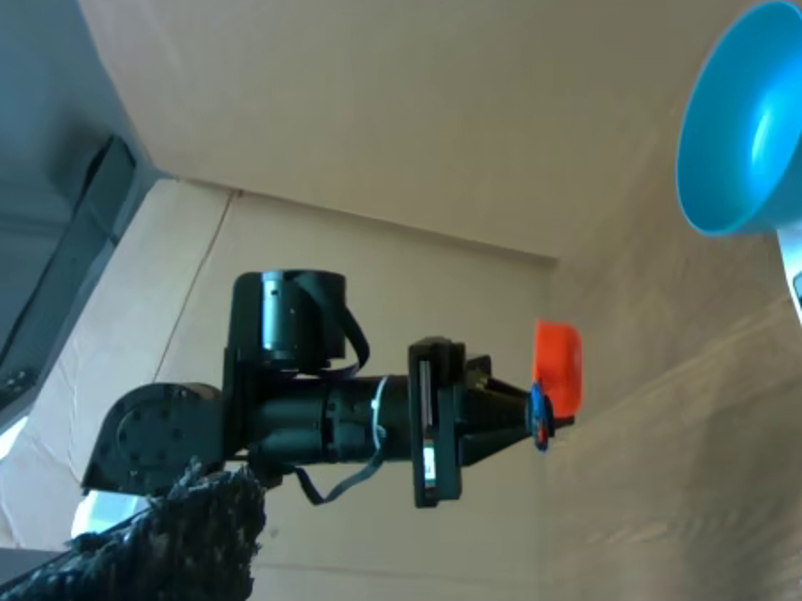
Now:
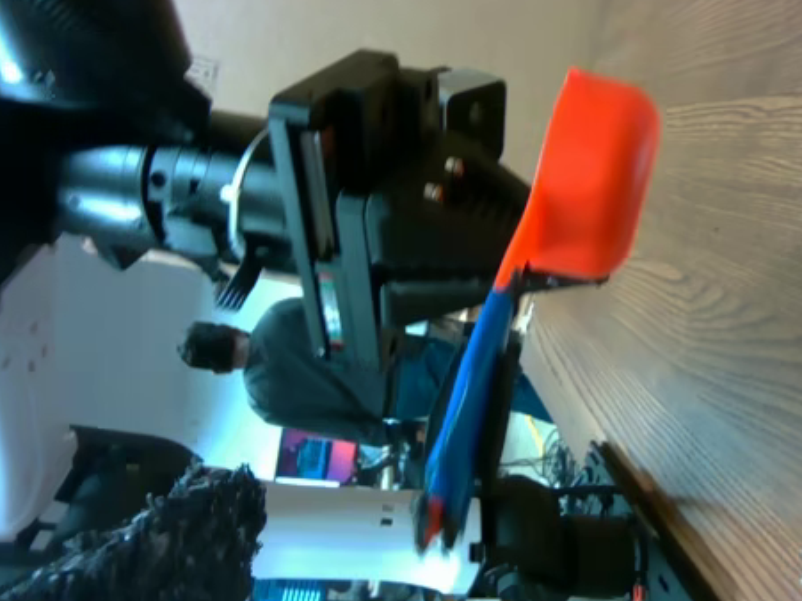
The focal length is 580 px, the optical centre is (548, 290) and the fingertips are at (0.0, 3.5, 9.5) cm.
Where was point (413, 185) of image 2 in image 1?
[468, 385]
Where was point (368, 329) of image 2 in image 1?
[451, 470]
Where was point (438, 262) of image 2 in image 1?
[487, 420]
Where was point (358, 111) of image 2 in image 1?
[441, 353]
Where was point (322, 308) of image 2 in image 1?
[423, 464]
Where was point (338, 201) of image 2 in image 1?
[438, 393]
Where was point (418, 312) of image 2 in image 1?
[479, 453]
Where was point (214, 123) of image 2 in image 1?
[358, 380]
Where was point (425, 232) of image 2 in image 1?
[481, 402]
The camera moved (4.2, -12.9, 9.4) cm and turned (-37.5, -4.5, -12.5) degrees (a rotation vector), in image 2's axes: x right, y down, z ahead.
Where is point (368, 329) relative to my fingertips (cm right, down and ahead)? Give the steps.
Match in image 1: (451, 470)
Lens distortion: small
With the camera's turn undone = (451, 470) rotated by (37.5, 4.5, 12.5) degrees = (503, 58)
Shift in y = 58 - 329 = -271 px
Pixels from centre = 58 - 290 = -232 px
Depth = (focal length · move down - pixels from centre · move ahead) / shift = (580 · (-12.9) - (-232) · 9.4) / (-271) = (-7482 - (-2180.8)) / (-271) = -5301.2 / (-271) = 19.6 cm
Right of the camera = (x - centre x) · depth / focal length = (368 - 548) · 19.6 / 580 = -6.1 cm
Down from the camera = (y - centre y) · depth / focal length = (329 - 290) · 19.6 / 580 = 1.3 cm
Offset = (right, down, depth) - fingertips = (-6.1, 1.3, 19.6) - (0.0, 3.5, 9.5) = (-6.1, -2.2, 10.1) cm
Between the fingers? no
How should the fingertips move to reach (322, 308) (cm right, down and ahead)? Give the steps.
Match in image 1: (423, 464)
Lens distortion: small
With the camera's turn undone = (423, 464) rotated by (37.5, 4.5, 12.5) degrees = (476, 45)
Shift in y = 45 - 308 = -263 px
Pixels from centre = 45 - 290 = -245 px
Depth = (focal length · move down - pixels from centre · move ahead) / shift = (580 · (-12.9) - (-245) · 9.4) / (-263) = (-7482 - (-2303)) / (-263) = -5179 / (-263) = 19.7 cm
Right of the camera = (x - centre x) · depth / focal length = (322 - 548) · 19.7 / 580 = -7.7 cm
Down from the camera = (y - centre y) · depth / focal length = (308 - 290) · 19.7 / 580 = 0.6 cm
Offset = (right, down, depth) - fingertips = (-7.7, 0.6, 19.7) - (0.0, 3.5, 9.5) = (-7.7, -2.9, 10.2) cm
Between the fingers? no
